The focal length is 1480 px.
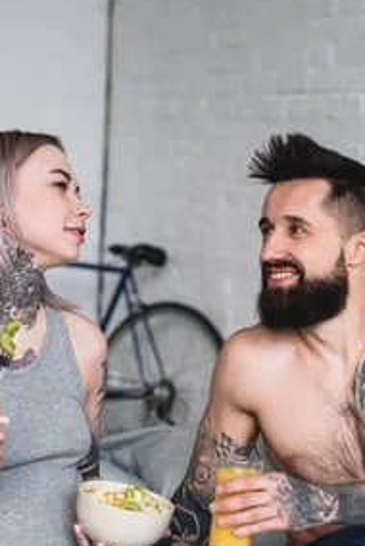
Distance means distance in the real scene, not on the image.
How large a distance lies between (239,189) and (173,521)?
110 inches

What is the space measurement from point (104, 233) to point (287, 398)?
359cm

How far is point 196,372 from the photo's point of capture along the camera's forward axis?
5534 mm

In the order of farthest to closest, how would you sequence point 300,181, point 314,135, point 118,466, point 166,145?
1. point 166,145
2. point 314,135
3. point 118,466
4. point 300,181

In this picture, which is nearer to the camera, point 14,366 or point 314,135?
point 14,366

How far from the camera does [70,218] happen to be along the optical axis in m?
2.33

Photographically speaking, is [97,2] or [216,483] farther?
[97,2]

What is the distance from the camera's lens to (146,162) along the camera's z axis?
19.3 ft

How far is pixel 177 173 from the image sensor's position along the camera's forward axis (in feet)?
18.6

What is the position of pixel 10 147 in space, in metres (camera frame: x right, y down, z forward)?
(-0.27, -0.20, 2.33)

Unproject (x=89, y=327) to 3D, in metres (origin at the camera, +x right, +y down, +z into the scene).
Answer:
(-0.15, 0.09, 2.44)

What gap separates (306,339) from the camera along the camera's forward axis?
8.83ft

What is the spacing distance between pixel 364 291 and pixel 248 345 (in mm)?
230

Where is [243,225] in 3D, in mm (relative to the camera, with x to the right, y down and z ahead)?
(213, -165, 5240)

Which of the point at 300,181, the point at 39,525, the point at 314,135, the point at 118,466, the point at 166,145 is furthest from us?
the point at 166,145

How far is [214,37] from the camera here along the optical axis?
5404 mm

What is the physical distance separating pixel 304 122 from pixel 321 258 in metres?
2.27

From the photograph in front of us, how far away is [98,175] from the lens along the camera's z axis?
6.22m

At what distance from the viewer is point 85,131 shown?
618 cm

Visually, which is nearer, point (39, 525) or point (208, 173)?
point (39, 525)

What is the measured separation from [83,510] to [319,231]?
29.1 inches

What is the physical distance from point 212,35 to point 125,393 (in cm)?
137

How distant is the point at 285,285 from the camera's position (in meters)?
2.62
